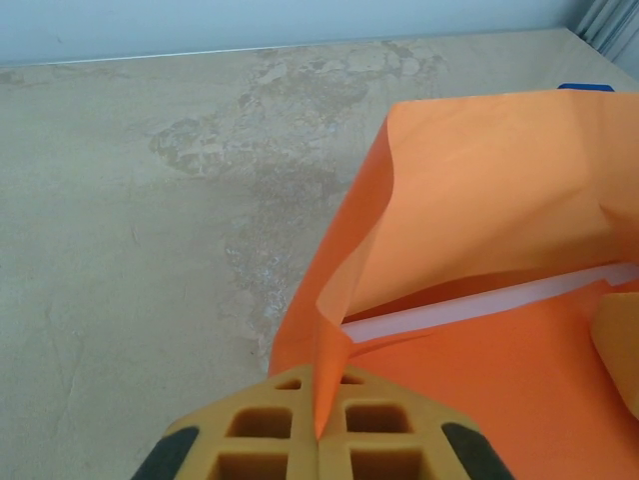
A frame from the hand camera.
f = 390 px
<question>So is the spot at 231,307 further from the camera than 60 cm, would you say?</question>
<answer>No.</answer>
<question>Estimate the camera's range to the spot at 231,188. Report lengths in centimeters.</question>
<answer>33.7</answer>
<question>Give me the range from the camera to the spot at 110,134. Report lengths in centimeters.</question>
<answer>35.6</answer>
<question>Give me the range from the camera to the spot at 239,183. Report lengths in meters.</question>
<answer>0.342</answer>
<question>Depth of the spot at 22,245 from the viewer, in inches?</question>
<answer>11.0</answer>
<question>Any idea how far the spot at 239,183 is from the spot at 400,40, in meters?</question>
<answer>0.345</answer>
